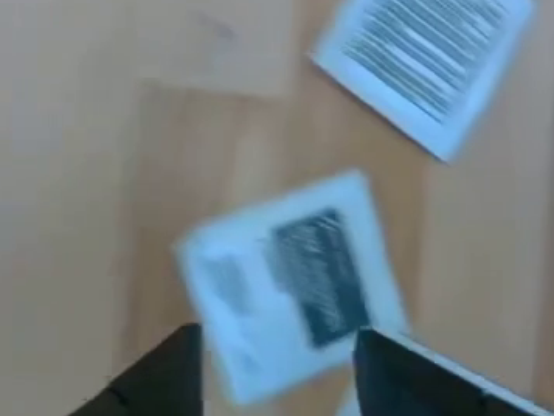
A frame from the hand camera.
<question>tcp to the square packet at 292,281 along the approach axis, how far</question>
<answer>35 mm</answer>
